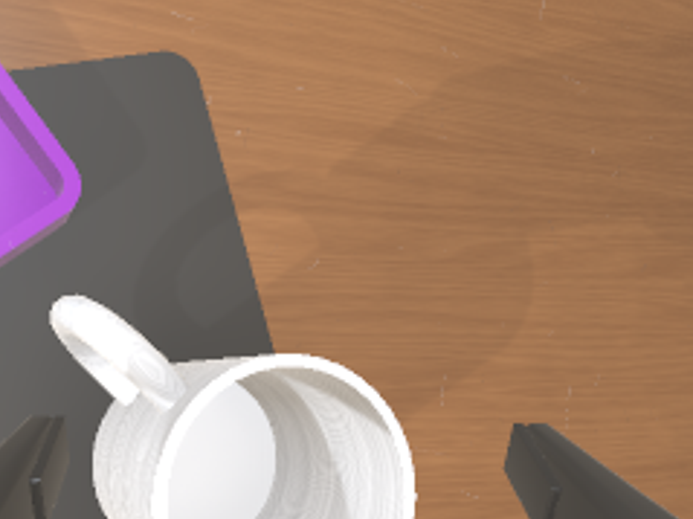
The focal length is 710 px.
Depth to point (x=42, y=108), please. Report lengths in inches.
9.0 in
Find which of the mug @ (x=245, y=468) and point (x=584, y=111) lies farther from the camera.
Point (x=584, y=111)
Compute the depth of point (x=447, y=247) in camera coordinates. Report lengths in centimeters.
30.1 cm
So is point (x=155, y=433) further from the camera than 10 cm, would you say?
Yes
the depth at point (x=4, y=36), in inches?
8.9 in
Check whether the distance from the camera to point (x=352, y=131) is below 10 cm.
No
